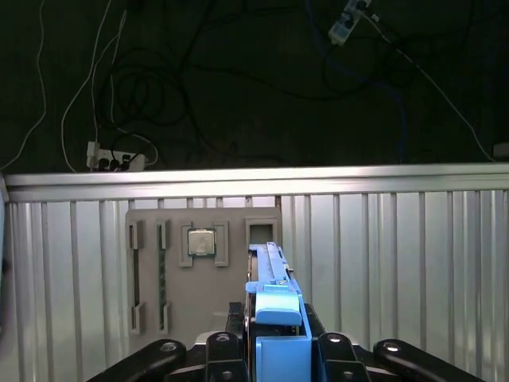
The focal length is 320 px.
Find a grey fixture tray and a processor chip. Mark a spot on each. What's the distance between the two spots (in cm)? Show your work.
Grey fixture tray: at (150, 278), depth ≈ 41.8 cm
Processor chip: at (200, 242), depth ≈ 40.8 cm
Gap across the image ≈ 8.5 cm
Depth gap = 41.8 - 40.8 = 1.0 cm
Straight-line distance = √(gap across the image² + depth gap²) = √(8.5² + 1.0²) = 8.6 cm
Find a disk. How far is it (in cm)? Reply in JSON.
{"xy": [273, 289], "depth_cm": 13.8}
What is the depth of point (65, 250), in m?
0.43
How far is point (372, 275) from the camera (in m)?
0.43
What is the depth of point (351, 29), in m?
1.26
